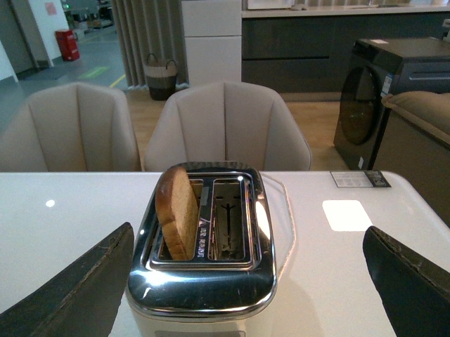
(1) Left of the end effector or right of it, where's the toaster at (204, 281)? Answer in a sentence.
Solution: For alignment with the toaster at (204, 281), the direction of travel is left.
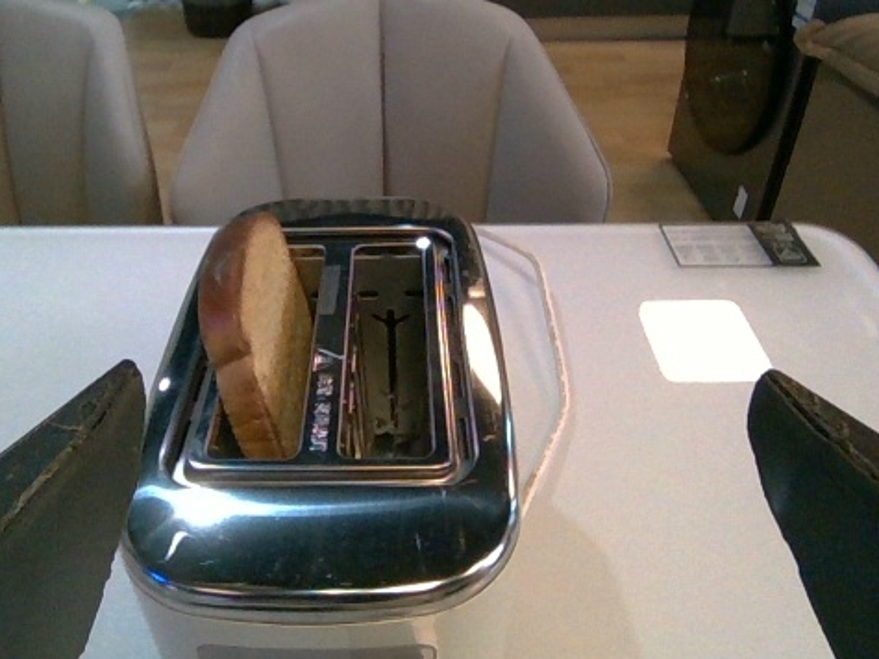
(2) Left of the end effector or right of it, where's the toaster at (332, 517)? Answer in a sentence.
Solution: For alignment with the toaster at (332, 517), the direction of travel is left.
